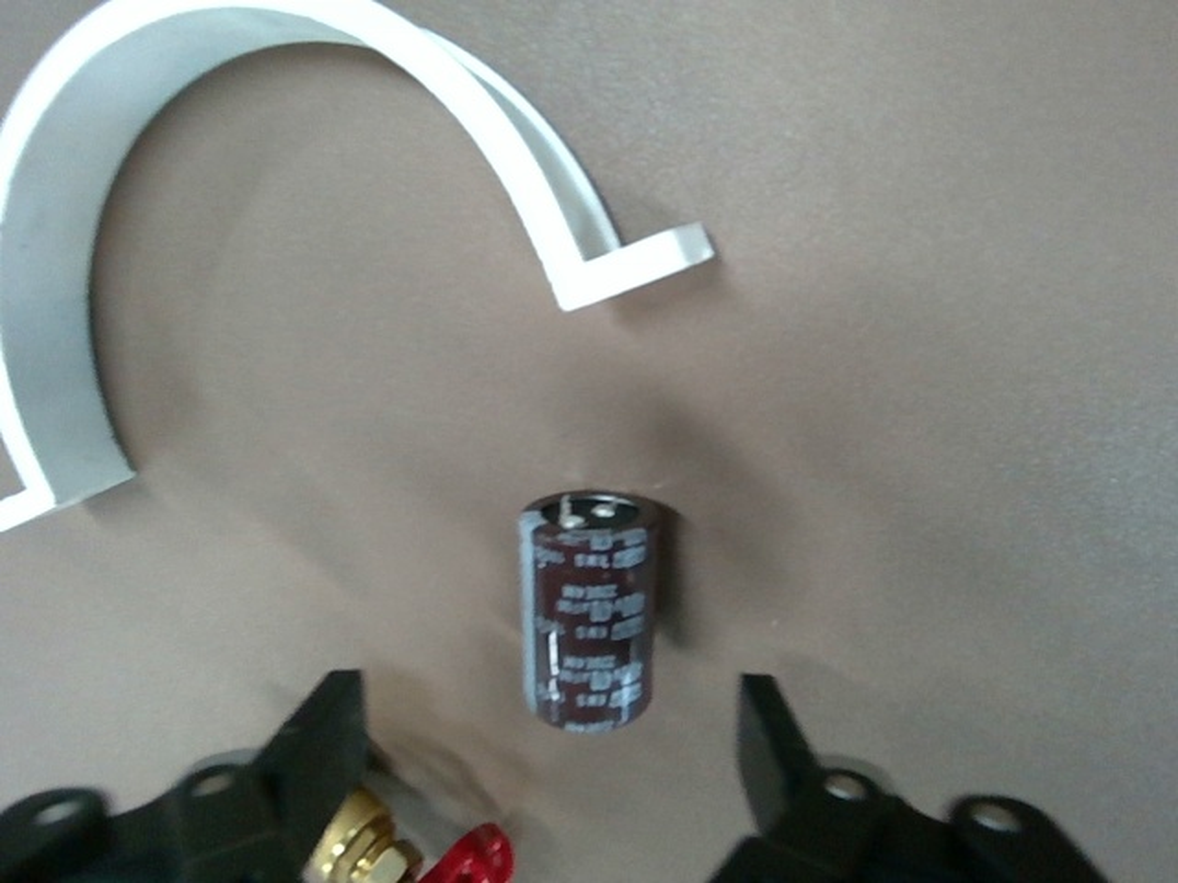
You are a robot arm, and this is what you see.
Prompt: If the white curved clip is struck on the side facing toward the electrolytic capacitor, which way does it get knocked from the camera's view, right or left?
Response: left

Prompt: If a scanner read the photo column by column starting from the right, which would it reach first: the electrolytic capacitor or the white curved clip?
Response: the electrolytic capacitor

Prompt: If you scatter-plot the objects' pixel coordinates on matplotlib's default y-up axes without inverting them, which of the electrolytic capacitor or the white curved clip is plotted higher?
Response: the electrolytic capacitor

Prompt: Viewing this photo on a small screen that starts at the top and scrolls down, which of the white curved clip or the electrolytic capacitor comes into view last?
Response: the electrolytic capacitor

